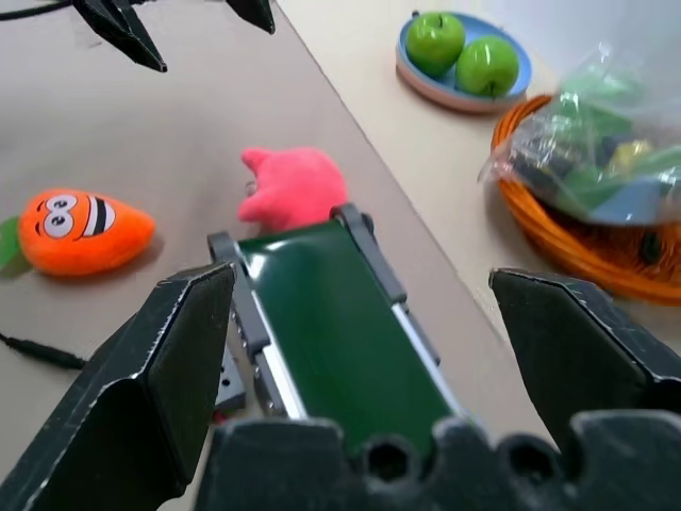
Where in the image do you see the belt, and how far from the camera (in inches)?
(341,330), 10.3 inches
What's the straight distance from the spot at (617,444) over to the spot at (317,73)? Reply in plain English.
approx 21.7 inches
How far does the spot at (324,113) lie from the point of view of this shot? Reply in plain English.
Looks like 19.3 inches.
